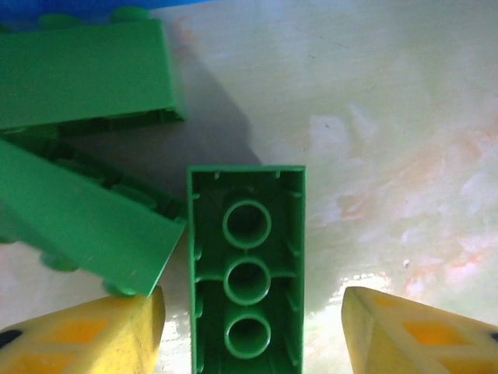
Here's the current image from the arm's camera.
To line up with the green lego near <75, 78>, should the gripper slide right or left? left
Judging by the image, which way, down or up, should the long green plastic brick near <247, 292> go to reach the green lego near <75, 78>? up
Given the green lego near <75, 78>, is the long green plastic brick near <247, 292> left or right of it in the image? right
